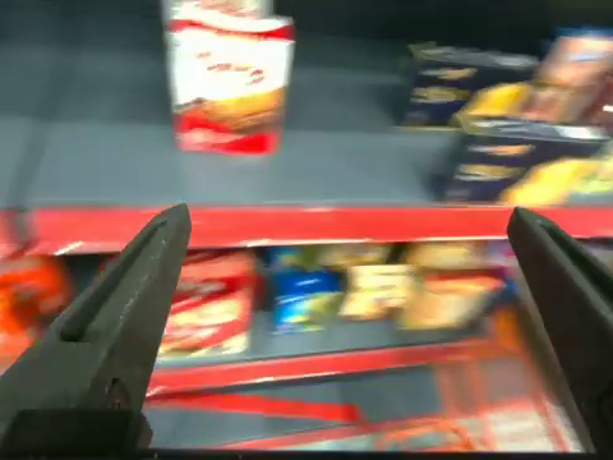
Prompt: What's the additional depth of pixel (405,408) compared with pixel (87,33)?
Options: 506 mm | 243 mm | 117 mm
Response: 506 mm

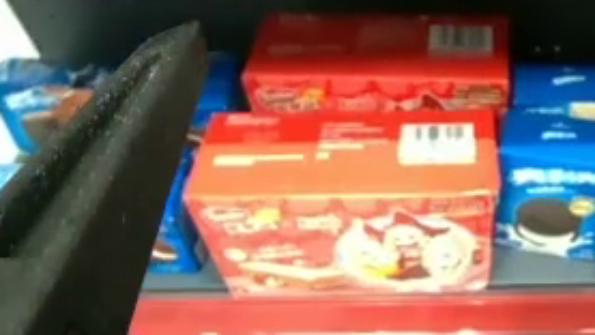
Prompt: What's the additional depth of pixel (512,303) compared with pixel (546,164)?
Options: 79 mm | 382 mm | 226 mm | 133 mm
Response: 79 mm

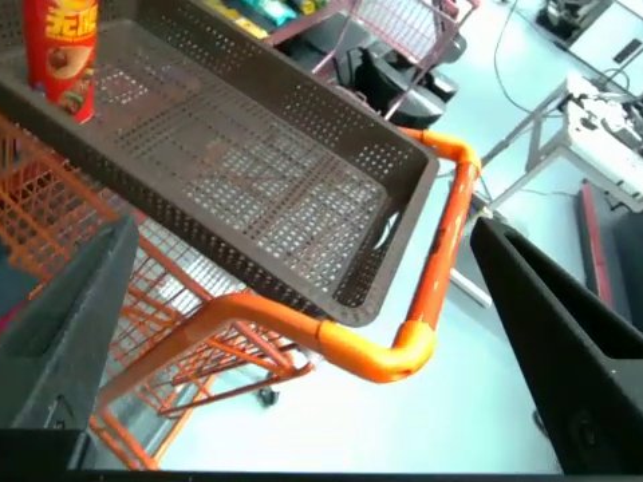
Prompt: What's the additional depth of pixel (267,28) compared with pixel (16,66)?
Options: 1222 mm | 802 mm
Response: 802 mm

